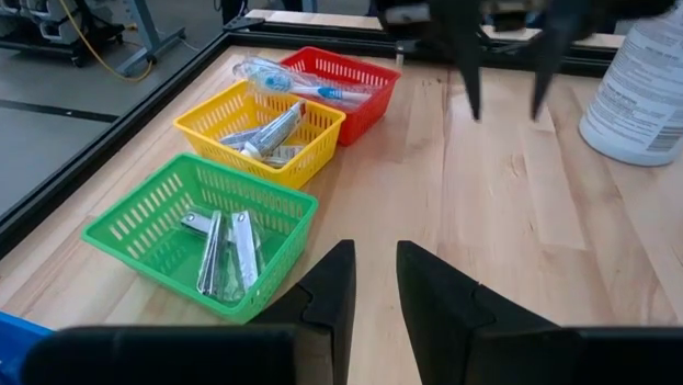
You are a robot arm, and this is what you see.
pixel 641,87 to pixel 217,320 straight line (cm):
46
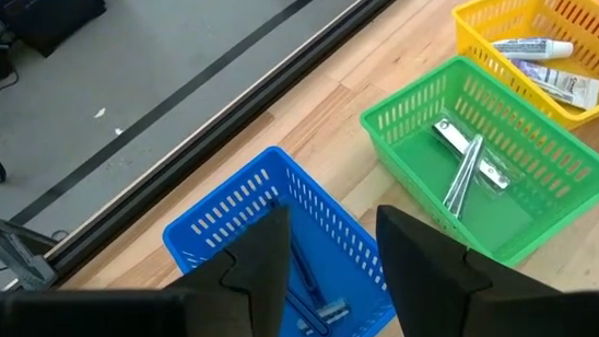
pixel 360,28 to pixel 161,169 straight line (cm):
28
